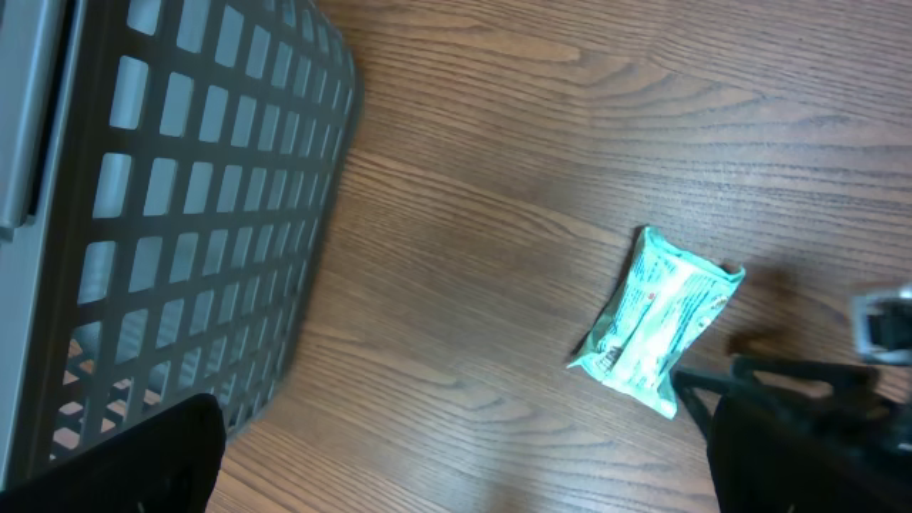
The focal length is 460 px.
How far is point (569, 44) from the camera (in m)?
0.354
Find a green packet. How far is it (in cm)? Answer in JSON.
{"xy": [676, 291], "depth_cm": 33.9}
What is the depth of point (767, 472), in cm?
7.2
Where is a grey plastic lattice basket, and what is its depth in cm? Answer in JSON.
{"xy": [191, 140], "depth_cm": 20.9}
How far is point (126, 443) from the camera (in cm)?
7.2
